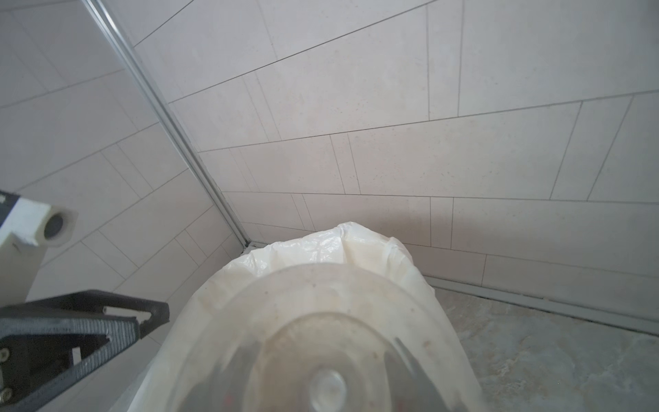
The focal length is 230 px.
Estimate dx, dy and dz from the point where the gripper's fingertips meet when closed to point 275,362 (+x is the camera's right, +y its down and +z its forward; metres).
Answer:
(-0.049, 0.097, 0.159)

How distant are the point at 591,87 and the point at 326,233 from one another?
12.95 inches

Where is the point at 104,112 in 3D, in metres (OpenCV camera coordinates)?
(-0.491, -0.228, 0.526)

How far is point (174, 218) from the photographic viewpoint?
0.67 meters

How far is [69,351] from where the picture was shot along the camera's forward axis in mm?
168

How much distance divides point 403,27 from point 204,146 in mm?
533

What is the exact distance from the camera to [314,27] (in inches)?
13.09

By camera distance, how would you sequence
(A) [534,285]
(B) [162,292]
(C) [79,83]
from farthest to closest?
(B) [162,292] > (C) [79,83] > (A) [534,285]

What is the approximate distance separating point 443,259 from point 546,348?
0.20 meters

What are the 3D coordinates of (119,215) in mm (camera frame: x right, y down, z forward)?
(-490, -7, 568)

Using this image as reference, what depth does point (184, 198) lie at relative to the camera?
68.4 cm

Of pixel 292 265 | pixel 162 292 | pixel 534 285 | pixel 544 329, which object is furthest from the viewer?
pixel 162 292

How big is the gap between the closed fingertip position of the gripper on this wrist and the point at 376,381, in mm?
137

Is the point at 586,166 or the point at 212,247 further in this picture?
the point at 212,247

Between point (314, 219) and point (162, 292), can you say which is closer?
point (314, 219)

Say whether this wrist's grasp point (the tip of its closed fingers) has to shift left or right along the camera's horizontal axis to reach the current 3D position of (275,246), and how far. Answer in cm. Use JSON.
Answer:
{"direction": "left", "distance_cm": 5.2}

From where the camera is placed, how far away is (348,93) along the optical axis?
0.37 metres

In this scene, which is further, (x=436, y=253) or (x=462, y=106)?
(x=436, y=253)

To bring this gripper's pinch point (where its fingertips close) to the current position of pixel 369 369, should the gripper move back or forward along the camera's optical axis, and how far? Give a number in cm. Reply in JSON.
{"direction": "forward", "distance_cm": 11.6}

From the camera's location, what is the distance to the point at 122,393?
1.926 feet

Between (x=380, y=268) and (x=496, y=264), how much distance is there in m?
0.36

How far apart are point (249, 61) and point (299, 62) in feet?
0.34

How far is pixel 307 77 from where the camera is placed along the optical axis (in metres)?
0.38

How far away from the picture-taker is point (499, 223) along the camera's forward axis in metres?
0.40

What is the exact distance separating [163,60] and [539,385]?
0.87 metres

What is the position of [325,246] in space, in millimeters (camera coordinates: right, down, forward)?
(7, 29, 256)

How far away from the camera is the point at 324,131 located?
1.415ft
